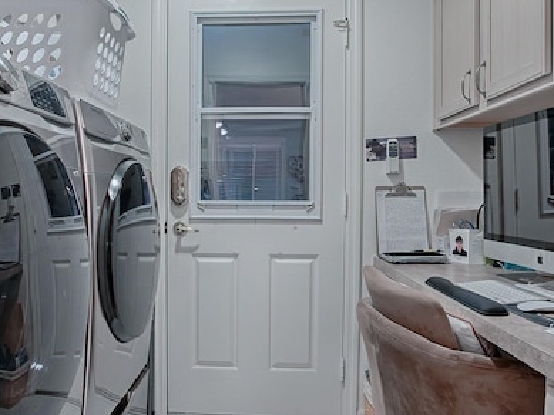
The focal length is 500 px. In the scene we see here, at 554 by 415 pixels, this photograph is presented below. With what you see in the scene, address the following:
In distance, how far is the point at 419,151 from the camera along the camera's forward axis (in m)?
2.37

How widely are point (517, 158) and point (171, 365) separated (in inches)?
67.4

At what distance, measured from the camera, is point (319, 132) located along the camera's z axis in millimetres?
2350

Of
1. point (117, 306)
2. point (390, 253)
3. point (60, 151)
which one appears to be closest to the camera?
point (60, 151)

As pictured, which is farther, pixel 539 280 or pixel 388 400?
pixel 539 280

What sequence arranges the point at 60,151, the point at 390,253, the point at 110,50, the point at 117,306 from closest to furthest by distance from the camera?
the point at 60,151
the point at 117,306
the point at 110,50
the point at 390,253

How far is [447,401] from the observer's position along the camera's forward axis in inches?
47.2

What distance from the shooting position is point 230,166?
2.36 metres

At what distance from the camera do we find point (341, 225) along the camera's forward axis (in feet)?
7.72

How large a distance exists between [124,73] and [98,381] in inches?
59.5

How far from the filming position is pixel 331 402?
2346 millimetres

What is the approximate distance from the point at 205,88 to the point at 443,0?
1123 millimetres

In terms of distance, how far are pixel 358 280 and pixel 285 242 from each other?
0.38 meters

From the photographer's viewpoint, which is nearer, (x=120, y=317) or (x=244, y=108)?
(x=120, y=317)

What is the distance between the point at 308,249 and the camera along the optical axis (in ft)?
7.71

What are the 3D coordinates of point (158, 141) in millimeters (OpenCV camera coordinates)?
(-563, -313, 2308)

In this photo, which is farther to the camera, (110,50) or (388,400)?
(110,50)

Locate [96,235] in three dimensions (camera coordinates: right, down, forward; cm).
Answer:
(-47, 7, 124)

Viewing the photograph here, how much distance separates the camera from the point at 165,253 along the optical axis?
2326 millimetres

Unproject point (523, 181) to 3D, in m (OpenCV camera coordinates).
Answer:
(0.83, -0.09, 1.76)

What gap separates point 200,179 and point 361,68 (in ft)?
2.99

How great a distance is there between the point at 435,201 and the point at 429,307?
49.3 inches

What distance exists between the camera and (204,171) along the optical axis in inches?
92.5
